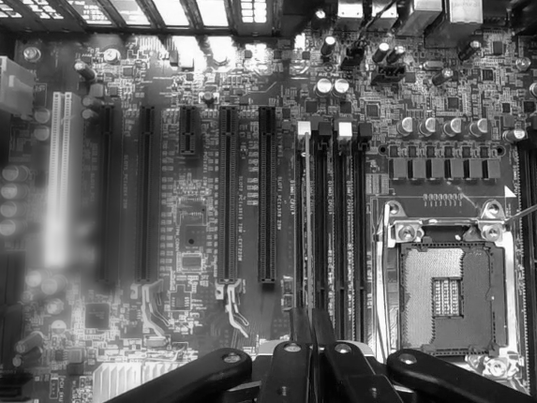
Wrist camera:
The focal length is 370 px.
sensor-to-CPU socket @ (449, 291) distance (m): 0.196
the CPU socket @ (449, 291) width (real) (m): 0.049
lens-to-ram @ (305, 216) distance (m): 0.195
